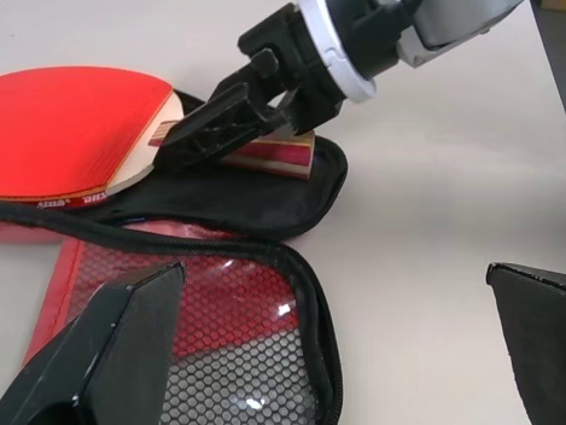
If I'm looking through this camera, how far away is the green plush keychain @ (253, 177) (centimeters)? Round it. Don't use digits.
Not in the image.
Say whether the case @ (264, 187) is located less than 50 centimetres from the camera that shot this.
Yes.
